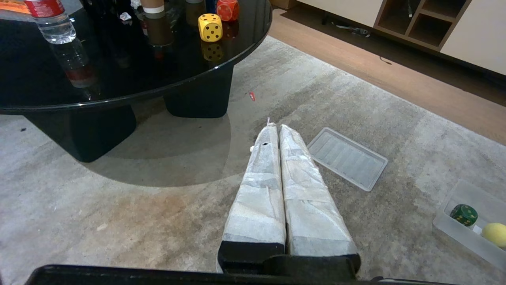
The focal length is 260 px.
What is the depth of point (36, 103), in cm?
45.3
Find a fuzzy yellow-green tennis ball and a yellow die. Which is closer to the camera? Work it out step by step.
Fuzzy yellow-green tennis ball: pixel (494, 230), depth ≈ 73.3 cm
Yellow die: pixel (210, 21), depth ≈ 59.0 cm
Comparison: 59.0 < 73.3
Closer: yellow die
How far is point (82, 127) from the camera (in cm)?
80.3
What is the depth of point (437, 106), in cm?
119.8
